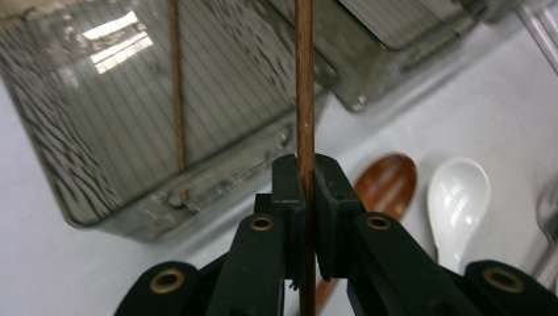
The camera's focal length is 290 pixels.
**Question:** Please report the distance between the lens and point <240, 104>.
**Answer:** 237 millimetres.

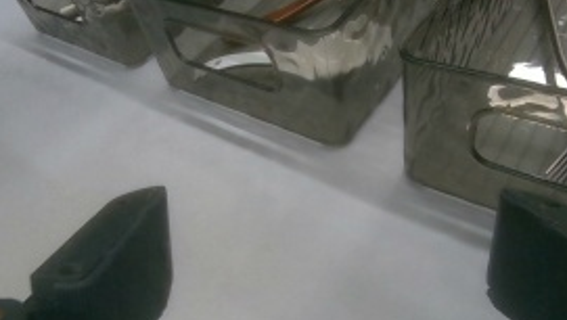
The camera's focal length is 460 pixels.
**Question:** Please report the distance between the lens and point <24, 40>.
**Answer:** 420 millimetres.

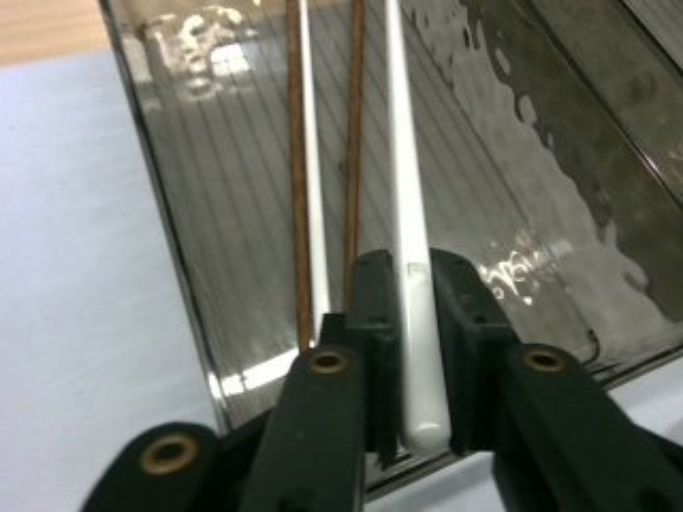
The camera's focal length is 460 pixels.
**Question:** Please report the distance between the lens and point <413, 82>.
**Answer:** 252 millimetres.

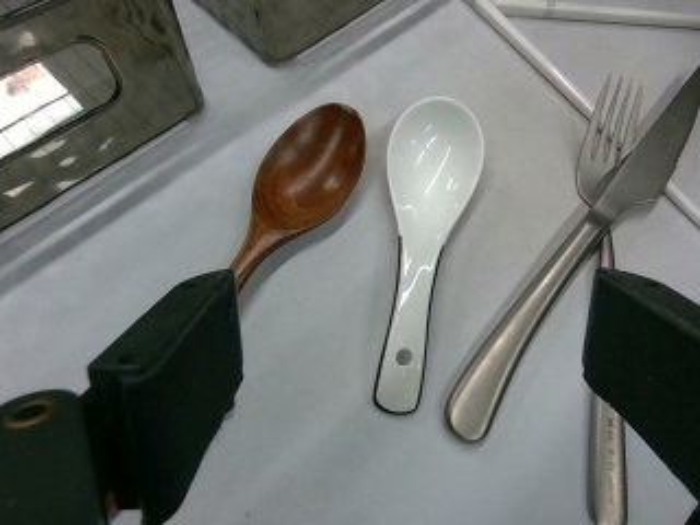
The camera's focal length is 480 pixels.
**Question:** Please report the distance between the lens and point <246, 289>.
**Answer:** 195 millimetres.

